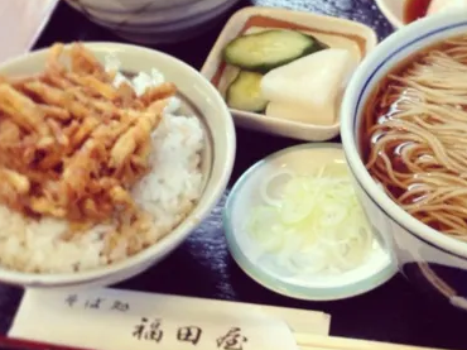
direct distance the small square dish seen at column 288, row 70–the white daikon pickle seen at column 308, row 87 (inches) = 0.7
the white daikon pickle range from camera (inches) = 22.4
point column 241, row 279 to point column 169, row 128 straight line (inches) = 2.9
